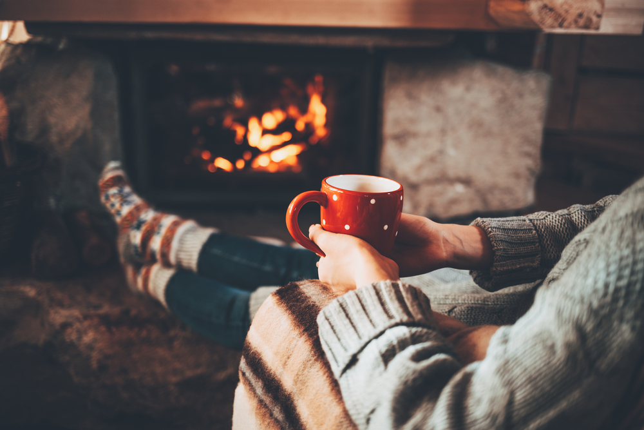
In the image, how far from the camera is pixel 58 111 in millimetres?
1407

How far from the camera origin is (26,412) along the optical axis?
999 millimetres

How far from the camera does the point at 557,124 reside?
7.78ft

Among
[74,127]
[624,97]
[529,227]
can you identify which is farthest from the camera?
[624,97]

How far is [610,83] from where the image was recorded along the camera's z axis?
89.4 inches

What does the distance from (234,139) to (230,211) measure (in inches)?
11.3

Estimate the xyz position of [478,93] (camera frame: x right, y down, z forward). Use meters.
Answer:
(0.56, -0.43, 1.46)

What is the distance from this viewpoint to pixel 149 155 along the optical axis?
1579 millimetres

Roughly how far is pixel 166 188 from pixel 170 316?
701mm

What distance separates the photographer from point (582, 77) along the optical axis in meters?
2.29

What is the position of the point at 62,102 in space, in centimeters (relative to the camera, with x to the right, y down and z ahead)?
(-89, -38, 141)

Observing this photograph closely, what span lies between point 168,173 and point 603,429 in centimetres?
157

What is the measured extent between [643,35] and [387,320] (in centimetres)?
267

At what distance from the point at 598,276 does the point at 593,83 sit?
96.9 inches

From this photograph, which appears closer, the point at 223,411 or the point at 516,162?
the point at 223,411

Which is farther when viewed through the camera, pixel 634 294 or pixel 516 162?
pixel 516 162

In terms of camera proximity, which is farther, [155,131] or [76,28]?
[155,131]

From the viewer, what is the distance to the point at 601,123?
2314 millimetres

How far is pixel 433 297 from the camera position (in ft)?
2.30

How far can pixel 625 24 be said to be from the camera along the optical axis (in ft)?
3.92

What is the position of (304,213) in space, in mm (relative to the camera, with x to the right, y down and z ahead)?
(-70, -5, 1683)

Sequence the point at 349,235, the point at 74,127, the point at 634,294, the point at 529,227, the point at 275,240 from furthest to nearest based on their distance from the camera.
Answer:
the point at 74,127 → the point at 275,240 → the point at 529,227 → the point at 349,235 → the point at 634,294

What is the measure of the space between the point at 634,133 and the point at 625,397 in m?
2.48
